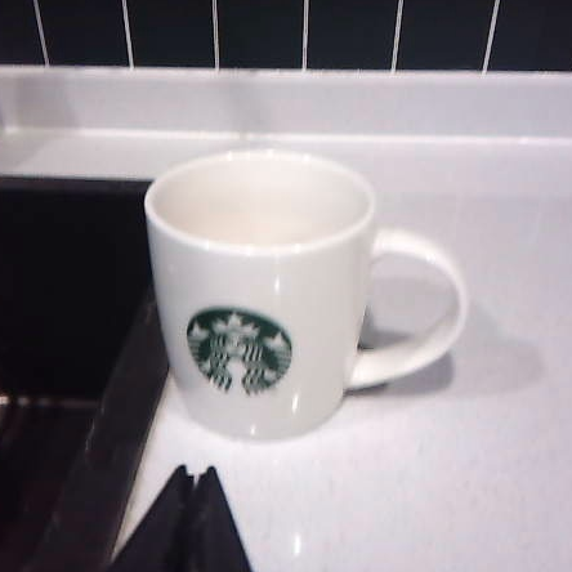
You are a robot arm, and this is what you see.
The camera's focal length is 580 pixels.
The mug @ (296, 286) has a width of 0.109 m.
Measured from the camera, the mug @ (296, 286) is 0.192 m away.
